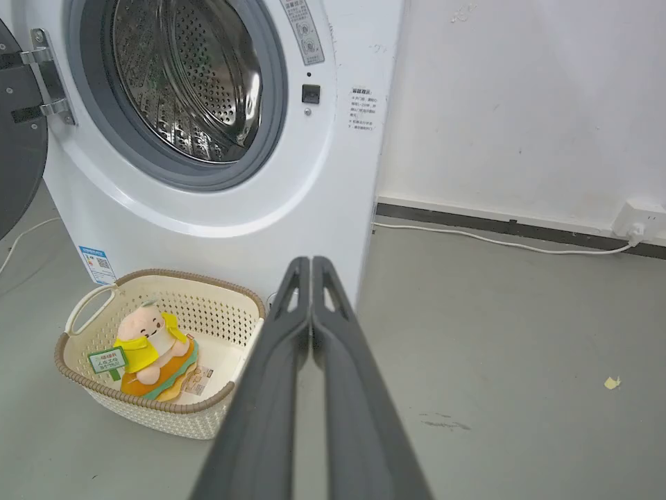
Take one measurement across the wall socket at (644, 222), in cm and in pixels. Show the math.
True span ~ 11.1 cm
Edges: (620, 212), (661, 229)
Apparent span = sqrt((661 - 620)**2 + (229 - 212)**2) = 44 px
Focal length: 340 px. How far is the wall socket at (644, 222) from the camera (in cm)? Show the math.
Distance from the camera = focal length * true span / apparent span = 340 * 11.1 / 44 = 85.8 cm
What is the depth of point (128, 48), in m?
0.567
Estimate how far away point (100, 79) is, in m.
0.531
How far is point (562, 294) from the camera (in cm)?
83.5
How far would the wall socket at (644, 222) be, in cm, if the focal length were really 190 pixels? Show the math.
Distance from the camera = focal length * true span / apparent span = 190 * 11.1 / 44 = 47.9 cm
